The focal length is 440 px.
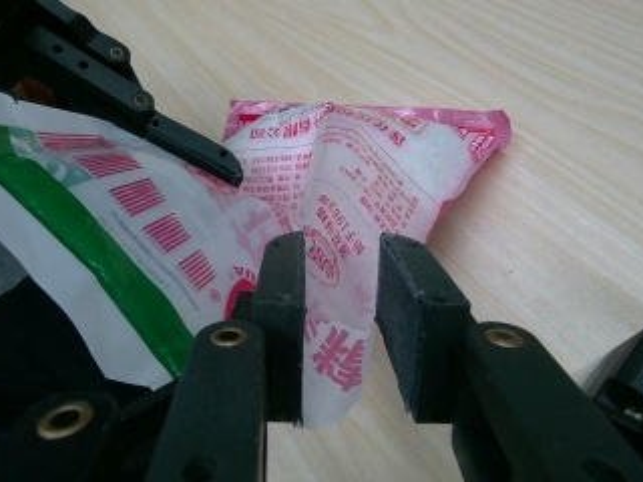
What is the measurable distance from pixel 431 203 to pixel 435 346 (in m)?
0.119

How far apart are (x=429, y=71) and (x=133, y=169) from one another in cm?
19.1

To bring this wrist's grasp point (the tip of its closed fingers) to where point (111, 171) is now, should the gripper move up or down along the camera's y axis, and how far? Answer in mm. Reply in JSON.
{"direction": "up", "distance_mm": 28}

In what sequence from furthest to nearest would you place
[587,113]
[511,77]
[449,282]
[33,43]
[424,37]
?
[424,37], [511,77], [587,113], [33,43], [449,282]

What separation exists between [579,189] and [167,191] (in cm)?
18.5

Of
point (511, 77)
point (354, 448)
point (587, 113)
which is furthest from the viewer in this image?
point (511, 77)

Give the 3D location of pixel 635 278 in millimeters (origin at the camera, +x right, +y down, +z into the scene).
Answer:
(131, 16, 187)

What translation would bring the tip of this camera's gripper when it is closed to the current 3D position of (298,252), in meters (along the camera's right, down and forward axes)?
(-0.009, -0.004, -0.018)

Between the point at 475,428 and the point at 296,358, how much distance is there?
0.031 meters

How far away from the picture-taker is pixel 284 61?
0.293 meters

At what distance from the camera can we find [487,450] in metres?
0.066

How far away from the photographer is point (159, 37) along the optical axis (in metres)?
0.335

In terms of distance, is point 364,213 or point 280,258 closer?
point 280,258

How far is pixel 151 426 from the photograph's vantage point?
64mm

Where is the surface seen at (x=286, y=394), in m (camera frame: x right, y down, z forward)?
(-0.006, 0.027, 0.077)

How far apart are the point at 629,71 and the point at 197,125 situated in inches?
9.74

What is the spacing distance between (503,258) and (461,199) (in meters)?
0.036

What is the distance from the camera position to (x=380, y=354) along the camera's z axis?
0.192 metres

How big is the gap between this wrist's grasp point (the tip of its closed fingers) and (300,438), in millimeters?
105

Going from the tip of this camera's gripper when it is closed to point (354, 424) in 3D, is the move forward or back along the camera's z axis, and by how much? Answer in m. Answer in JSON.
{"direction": "forward", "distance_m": 0.069}

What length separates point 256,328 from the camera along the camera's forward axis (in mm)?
73

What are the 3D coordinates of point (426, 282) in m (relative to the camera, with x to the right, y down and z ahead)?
(0.019, 0.008, 0.081)

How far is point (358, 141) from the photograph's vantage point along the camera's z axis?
19.4cm

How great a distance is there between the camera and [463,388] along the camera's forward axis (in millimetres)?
75

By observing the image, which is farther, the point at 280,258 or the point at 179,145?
the point at 179,145

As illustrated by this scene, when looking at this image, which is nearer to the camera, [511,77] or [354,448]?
[354,448]

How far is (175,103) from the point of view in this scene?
11.65 inches
